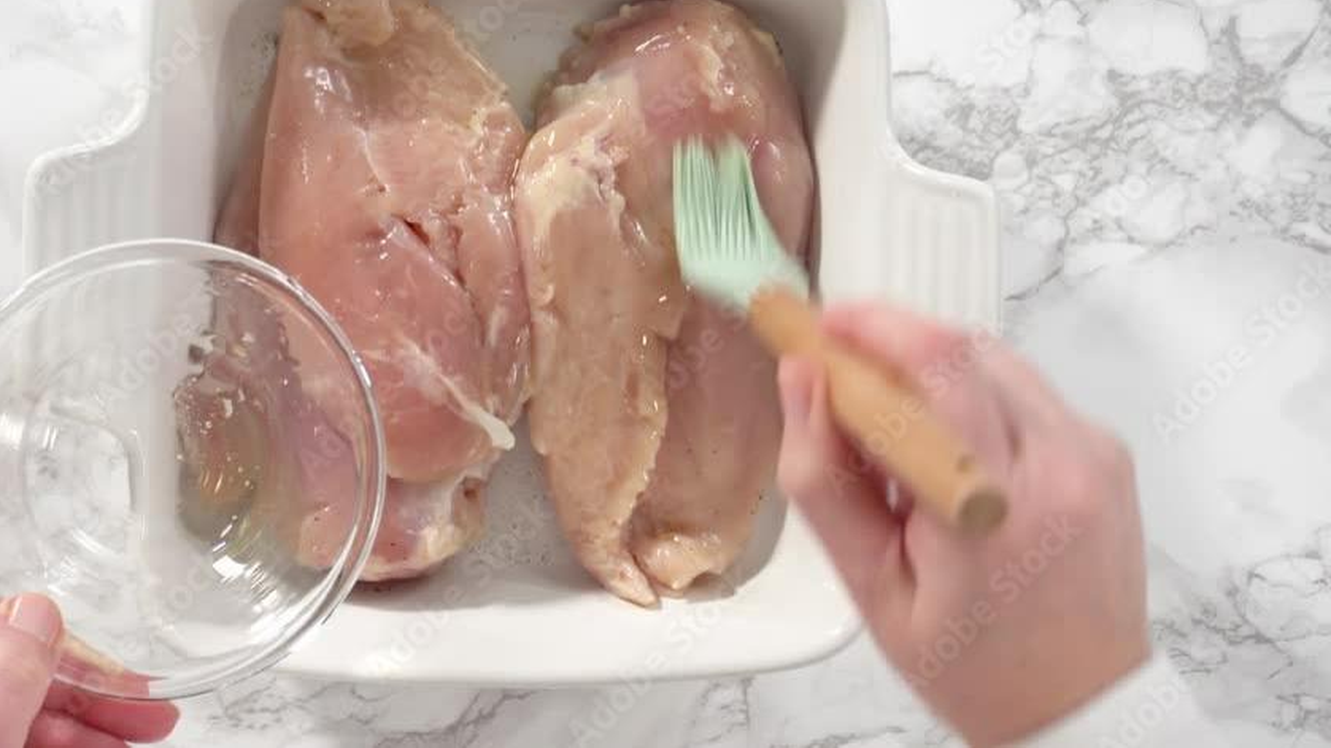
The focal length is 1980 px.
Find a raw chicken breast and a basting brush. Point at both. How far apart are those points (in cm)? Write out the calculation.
Raw chicken breast: at (391, 259), depth ≈ 63.7 cm
Basting brush: at (794, 327), depth ≈ 53.7 cm
Difference across the image ≈ 11.9 cm
Depth difference = 63.7 − 53.7 = 10.0 cm
Straight-line distance = √(difference across the image² + depth difference²) = √(11.9² + 10.0²) = 15.5 cm
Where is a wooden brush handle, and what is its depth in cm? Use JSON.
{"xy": [883, 413], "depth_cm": 50.2}
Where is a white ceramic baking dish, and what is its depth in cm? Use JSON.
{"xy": [524, 38], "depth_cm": 67.0}
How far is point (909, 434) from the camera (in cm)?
48.9
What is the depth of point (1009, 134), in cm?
68.0
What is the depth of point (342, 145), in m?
0.640
